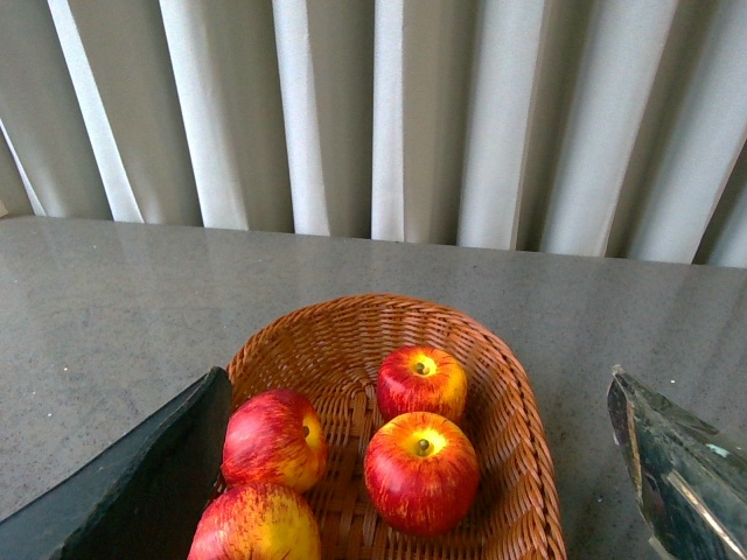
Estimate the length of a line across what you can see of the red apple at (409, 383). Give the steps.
Real size ≈ 6.6 cm
Edge pixels: (377, 382), (467, 385)
Size in the image = sqrt((467 - 377)^2 + (385 - 382)^2) = 90 px
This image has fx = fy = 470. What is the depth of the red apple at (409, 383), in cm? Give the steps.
Depth = focal length * real size / size in the image = 470 * 6.6 / 90 = 34.5 cm
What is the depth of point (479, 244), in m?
0.69
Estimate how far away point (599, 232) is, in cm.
65.4
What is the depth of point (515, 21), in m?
0.52
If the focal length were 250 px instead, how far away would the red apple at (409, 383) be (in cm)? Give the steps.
Depth = focal length * real size / size in the image = 250 * 6.6 / 90 = 18.3 cm
